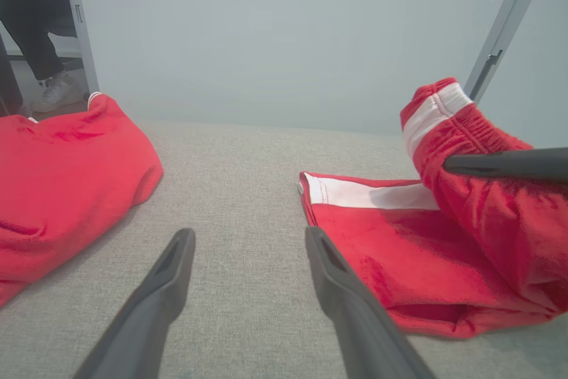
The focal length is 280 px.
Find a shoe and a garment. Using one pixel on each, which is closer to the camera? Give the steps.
Shoe: at (62, 94), depth: about 142.8 cm
Garment: at (454, 242), depth: about 22.7 cm
Compare the depths: 22.7 < 142.8
Answer: garment
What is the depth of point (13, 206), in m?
0.19
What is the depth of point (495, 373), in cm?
17.1
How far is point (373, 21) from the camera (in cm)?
63.2
